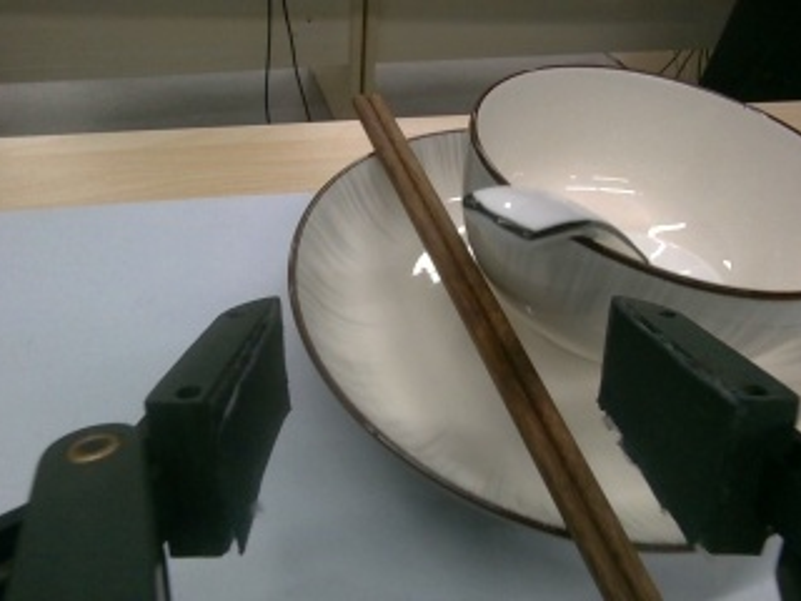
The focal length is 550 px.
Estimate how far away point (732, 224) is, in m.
0.186
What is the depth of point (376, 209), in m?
0.215
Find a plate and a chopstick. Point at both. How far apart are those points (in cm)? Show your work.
Plate: at (386, 341), depth ≈ 18.3 cm
Chopstick: at (609, 552), depth ≈ 11.4 cm
Gap across the image ≈ 6.2 cm
Depth gap = 18.3 - 11.4 = 6.9 cm
Straight-line distance = √(gap across the image² + depth gap²) = √(6.2² + 6.9²) = 9.3 cm
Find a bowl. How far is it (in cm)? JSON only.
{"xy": [752, 219], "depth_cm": 18.1}
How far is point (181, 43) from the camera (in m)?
1.131
